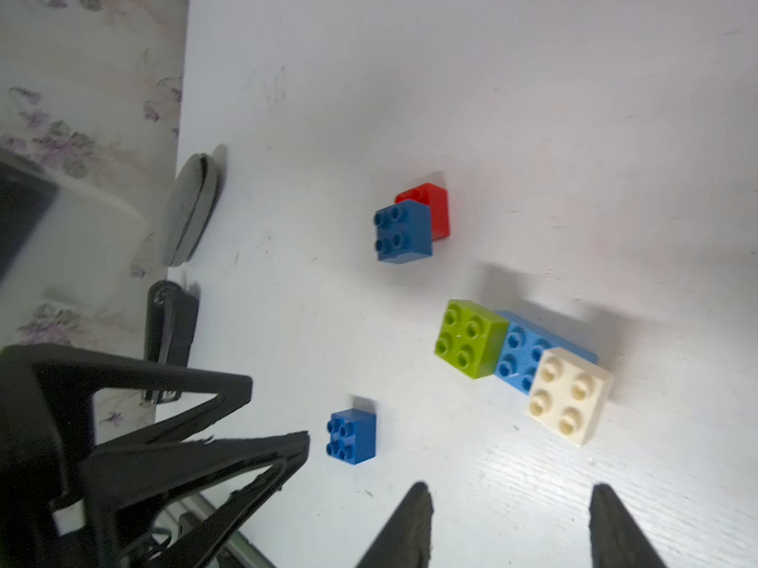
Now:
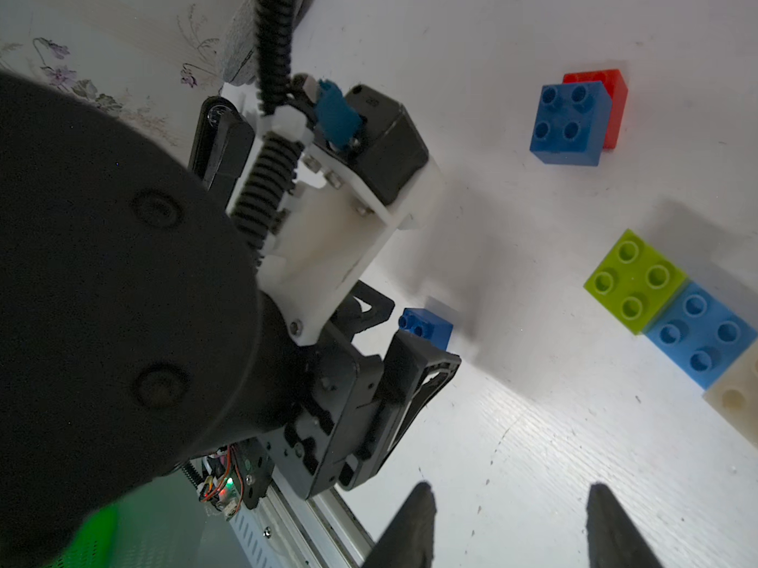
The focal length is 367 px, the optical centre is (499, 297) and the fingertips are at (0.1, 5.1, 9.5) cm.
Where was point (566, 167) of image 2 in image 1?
[421, 260]
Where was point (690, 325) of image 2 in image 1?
[516, 356]
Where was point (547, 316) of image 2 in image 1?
[439, 382]
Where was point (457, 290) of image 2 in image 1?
[373, 383]
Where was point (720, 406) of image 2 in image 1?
[535, 415]
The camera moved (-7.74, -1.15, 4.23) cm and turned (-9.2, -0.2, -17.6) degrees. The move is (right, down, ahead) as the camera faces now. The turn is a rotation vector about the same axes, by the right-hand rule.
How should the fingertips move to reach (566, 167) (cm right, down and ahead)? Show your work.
Same point in image 1: (421, 260)
Lens distortion: small
Corrected for the turn = (421, 260) rotated by (9.2, 0.2, 17.6) degrees = (444, 177)
Shift in x = 444 − 566 = -122 px
Pixels from centre = 444 − 499 = -55 px
Depth = (focal length × move right − pixels from centre × move ahead) / shift = (367 × (-7.74) − (-55) × 4.23) / (-122) = (-2840.58 − (-232.65)) / (-122) = -2607.93 / (-122) = 21.4 cm
Right of the camera ≈ 3.9 cm
Down from the camera ≈ -7.1 cm
Offset = (right, down, depth) − fingertips = (3.9, -7.1, 21.4) − (0.1, 5.1, 9.5) = (3.8, -12.2, 11.9) cm
Would the fingertips close on that exact spot? no
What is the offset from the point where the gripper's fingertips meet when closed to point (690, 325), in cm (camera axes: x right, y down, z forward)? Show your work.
Same point in image 1: (516, 356)
Lens distortion: small
Corrected for the turn = (516, 356) rotated by (9.2, 0.2, 17.6) degrees = (508, 300)
Shift in x = 508 − 690 = -182 px
Pixels from centre = 508 − 499 = 9 px
Depth = (focal length × move right − pixels from centre × move ahead) / shift = (367 × (-7.74) − 9 × 4.23) / (-182) = (-2840.58 − 38.07) / (-182) = -2878.65 / (-182) = 15.8 cm
Right of the camera = (x − centre x) × depth / focal length = (690 − 499) × 15.8 / 367 = 8.2 cm
Down from the camera = (y − centre y) × depth / focal length = (325 − 297) × 15.8 / 367 = 1.2 cm
Offset = (right, down, depth) − fingertips = (8.2, 1.2, 15.8) − (0.1, 5.1, 9.5) = (8.1, -3.9, 6.3) cm
Would the fingertips close on that exact spot? no
